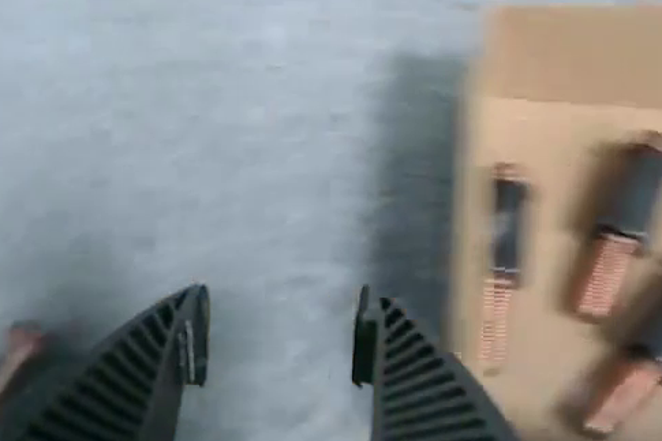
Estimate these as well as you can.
> How far does the copper bolt near <635, 382> extend at its longest, in millimeters? Leave out the unit.
28
> Of the copper bolt near <635, 382> and the cardboard box, which is a longer way from the camera?
cardboard box
> How far is the copper bolt near <635, 382> to the cardboard box near <568, 79>, in millimeters? Leave out the unit.
115
